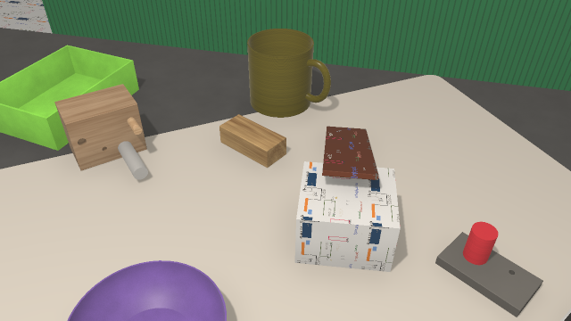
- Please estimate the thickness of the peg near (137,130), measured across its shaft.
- Roughly 10 mm
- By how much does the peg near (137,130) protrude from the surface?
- Roughly 25 mm
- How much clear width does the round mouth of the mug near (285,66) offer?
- Roughly 87 mm
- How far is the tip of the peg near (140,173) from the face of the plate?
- Roughly 59 mm
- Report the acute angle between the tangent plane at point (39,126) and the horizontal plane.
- Roughly 90 deg
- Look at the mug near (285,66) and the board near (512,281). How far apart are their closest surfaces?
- Roughly 258 mm
